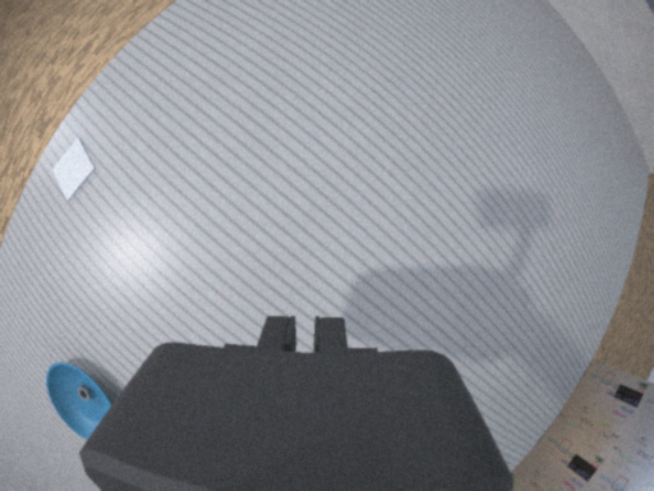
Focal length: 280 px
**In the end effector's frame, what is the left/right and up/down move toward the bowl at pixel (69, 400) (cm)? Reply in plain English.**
28.4 cm left and 14.2 cm down.

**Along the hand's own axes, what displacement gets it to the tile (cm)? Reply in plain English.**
It's 23.8 cm left, 10.0 cm up and 8.2 cm forward.

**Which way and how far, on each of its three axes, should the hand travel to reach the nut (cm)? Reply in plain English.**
Go 25.1 cm left, 12.6 cm down and 1.7 cm forward.

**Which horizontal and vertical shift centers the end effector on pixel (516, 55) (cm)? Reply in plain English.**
The offset is 27.0 cm right and 25.4 cm up.

